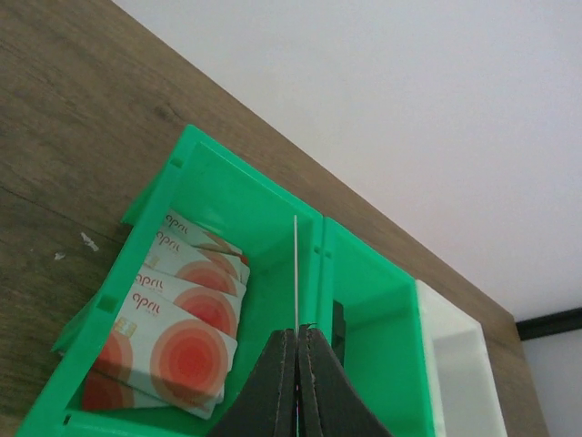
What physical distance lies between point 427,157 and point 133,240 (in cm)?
38.0

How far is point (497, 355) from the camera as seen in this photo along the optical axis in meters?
0.578

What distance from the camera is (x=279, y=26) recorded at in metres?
0.348

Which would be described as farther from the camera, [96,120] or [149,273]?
[96,120]

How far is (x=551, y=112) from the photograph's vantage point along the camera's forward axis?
0.380m

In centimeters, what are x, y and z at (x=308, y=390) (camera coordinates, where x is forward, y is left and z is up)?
(6.2, -0.2, -2.9)

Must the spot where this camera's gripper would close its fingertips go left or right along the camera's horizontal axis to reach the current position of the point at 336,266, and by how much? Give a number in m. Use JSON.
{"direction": "right", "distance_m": 0.036}

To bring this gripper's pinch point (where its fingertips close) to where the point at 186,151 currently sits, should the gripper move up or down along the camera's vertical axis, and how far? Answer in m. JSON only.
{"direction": "up", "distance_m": 0.077}

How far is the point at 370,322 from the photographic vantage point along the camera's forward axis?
1.105 feet

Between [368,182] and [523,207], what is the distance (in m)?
0.217

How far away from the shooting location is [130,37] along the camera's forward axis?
1.111ft

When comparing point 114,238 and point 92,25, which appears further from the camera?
point 92,25

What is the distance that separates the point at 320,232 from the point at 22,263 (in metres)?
0.187

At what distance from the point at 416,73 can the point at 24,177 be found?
353 mm

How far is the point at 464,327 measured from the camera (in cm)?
38.0

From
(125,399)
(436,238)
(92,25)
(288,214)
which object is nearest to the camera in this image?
(125,399)

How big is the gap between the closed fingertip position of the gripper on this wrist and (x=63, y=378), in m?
0.103

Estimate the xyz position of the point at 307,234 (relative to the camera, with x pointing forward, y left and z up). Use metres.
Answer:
(0.264, -0.010, -0.009)

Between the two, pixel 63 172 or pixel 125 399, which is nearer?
pixel 125 399

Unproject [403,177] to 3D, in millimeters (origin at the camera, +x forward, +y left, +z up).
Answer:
(475, -145, 58)

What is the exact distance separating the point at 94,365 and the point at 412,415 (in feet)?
0.721

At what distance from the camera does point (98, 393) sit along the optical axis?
19.4cm

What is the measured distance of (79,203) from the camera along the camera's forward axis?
237 mm

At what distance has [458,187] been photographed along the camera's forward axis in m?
0.475

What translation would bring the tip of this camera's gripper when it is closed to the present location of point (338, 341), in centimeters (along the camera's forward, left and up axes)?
(24.1, -4.1, -7.9)

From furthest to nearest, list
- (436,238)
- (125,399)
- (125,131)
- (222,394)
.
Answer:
(436,238), (125,131), (222,394), (125,399)

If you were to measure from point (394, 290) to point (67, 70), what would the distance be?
33.2cm
